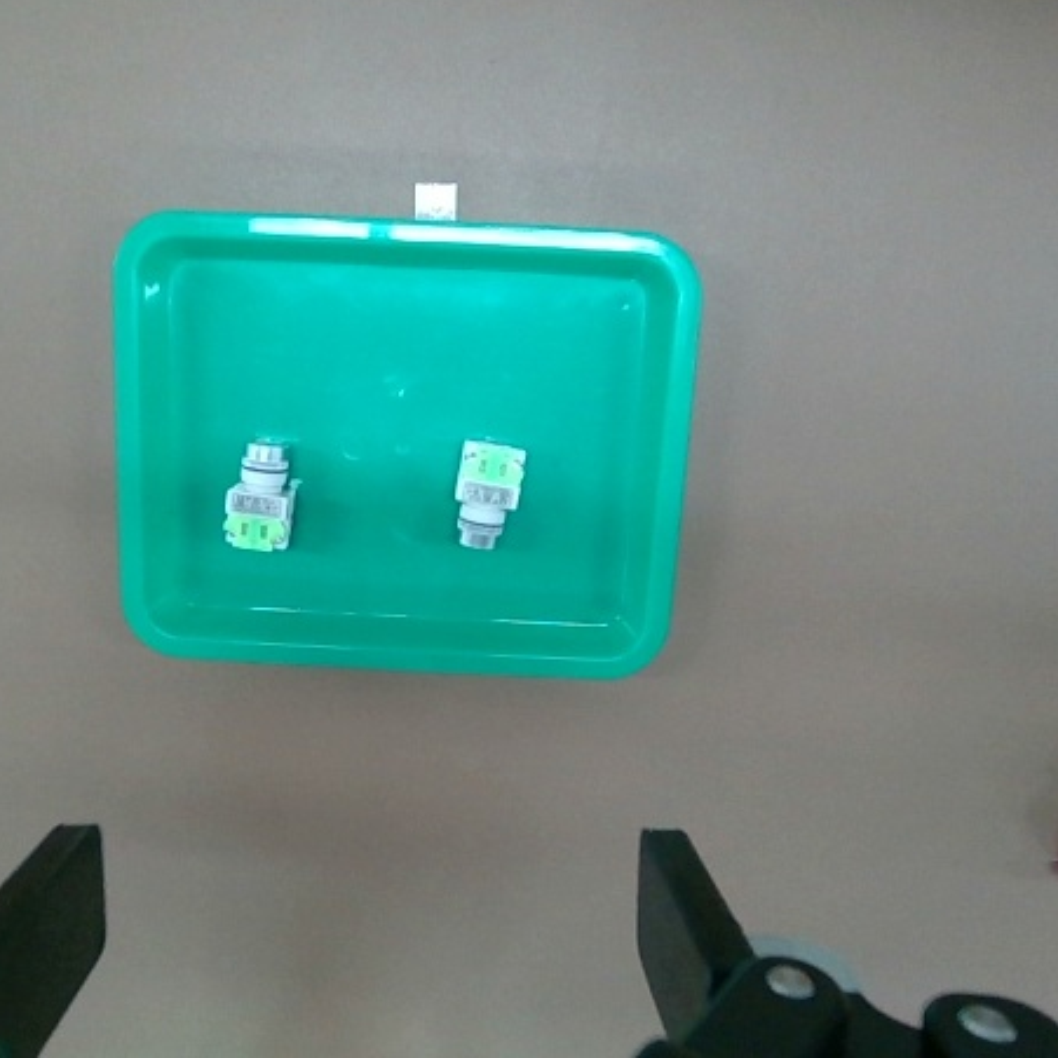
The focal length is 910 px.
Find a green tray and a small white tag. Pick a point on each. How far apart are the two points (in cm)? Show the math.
Green tray: pixel (348, 341), depth ≈ 54.8 cm
Small white tag: pixel (432, 195), depth ≈ 53.0 cm
Offset in the image plane ≈ 9.6 cm
Depth offset = 54.8 - 53.0 = 1.8 cm
Distance = sqrt(offset in the image plane^2 + depth offset^2) = sqrt(9.6^2 + 1.8^2) = 9.8 cm
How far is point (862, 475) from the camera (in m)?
0.559
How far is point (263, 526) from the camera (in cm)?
54.4
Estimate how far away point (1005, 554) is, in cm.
56.8
